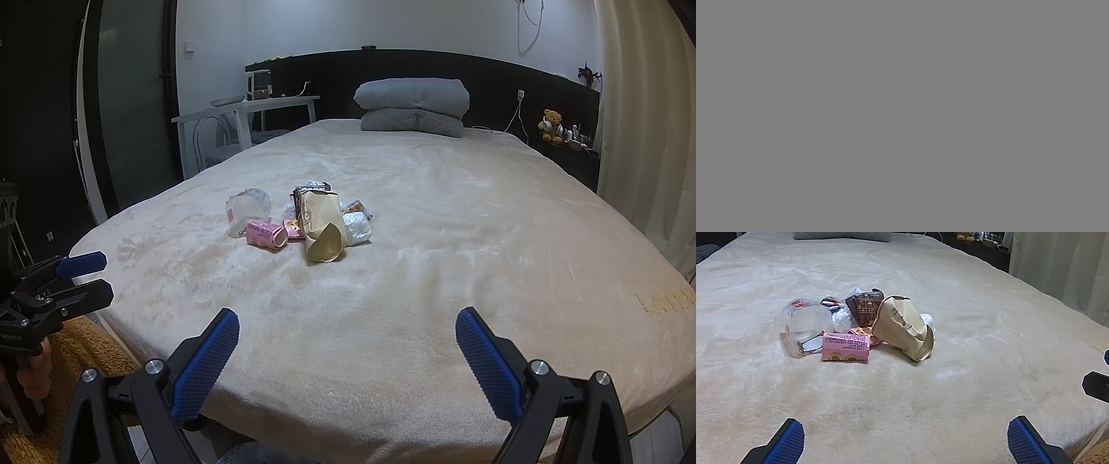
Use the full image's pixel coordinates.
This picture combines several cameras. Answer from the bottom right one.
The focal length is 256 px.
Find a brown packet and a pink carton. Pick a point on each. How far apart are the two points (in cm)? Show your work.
Brown packet: pixel (866, 306), depth ≈ 38.9 cm
Pink carton: pixel (846, 347), depth ≈ 32.7 cm
Offset across the image ≈ 6.5 cm
Depth offset = 38.9 − 32.7 = 6.2 cm
Total distance = √(offset across the image² + depth offset²) = √(6.5² + 6.2²) = 9.0 cm
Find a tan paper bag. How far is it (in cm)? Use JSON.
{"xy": [905, 332], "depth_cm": 34.0}
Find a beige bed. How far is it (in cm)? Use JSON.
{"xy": [906, 406], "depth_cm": 29.5}
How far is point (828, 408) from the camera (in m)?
0.265
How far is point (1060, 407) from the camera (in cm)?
34.6
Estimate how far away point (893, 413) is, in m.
0.284
